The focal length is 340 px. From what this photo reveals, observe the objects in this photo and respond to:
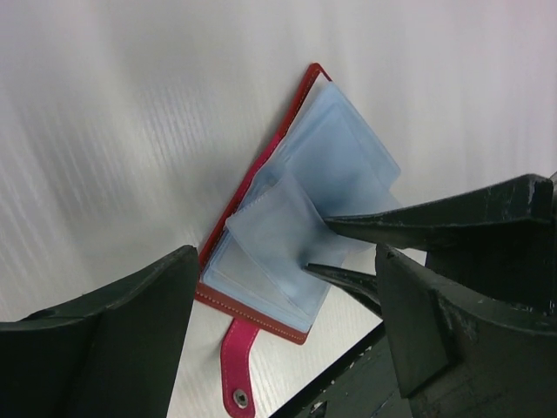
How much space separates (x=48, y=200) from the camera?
136mm

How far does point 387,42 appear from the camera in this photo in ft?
0.832

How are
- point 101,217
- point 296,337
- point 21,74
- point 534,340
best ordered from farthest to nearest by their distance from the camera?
1. point 296,337
2. point 101,217
3. point 21,74
4. point 534,340

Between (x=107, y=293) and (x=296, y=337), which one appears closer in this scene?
(x=107, y=293)

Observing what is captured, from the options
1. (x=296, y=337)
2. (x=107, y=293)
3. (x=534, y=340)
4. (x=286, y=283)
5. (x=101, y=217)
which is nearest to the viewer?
(x=534, y=340)

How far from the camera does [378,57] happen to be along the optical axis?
24.9 cm

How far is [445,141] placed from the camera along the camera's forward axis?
32.4 centimetres

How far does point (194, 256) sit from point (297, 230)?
0.080 meters

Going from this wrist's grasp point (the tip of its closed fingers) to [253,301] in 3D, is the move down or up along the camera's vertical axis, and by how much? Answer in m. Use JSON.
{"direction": "down", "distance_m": 0.036}

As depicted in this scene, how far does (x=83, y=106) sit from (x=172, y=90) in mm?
40

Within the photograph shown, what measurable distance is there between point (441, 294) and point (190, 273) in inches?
3.63

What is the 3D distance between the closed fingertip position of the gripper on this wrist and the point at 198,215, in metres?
0.056

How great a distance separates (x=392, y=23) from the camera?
254 mm

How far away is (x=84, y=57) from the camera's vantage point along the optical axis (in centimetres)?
13.8

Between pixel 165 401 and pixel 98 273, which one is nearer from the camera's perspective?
pixel 165 401

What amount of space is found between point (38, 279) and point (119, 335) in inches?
3.30

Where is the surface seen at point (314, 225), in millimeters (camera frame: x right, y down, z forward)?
(20, 10, 217)

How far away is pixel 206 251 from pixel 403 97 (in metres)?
0.201

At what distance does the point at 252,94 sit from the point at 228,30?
34mm

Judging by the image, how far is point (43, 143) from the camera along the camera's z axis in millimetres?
133

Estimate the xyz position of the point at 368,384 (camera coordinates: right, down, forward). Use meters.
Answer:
(0.074, 0.151, 0.292)

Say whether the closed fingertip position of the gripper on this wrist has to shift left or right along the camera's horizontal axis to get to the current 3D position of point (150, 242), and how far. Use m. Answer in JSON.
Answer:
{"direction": "left", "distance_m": 0.065}

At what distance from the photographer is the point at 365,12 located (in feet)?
0.771

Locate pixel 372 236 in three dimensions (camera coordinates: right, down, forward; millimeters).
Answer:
(54, 16, 206)

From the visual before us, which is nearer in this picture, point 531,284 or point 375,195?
point 531,284

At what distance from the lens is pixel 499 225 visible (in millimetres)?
148

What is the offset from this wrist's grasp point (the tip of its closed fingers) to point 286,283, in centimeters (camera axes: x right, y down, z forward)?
(0.1, 2.7, 6.2)
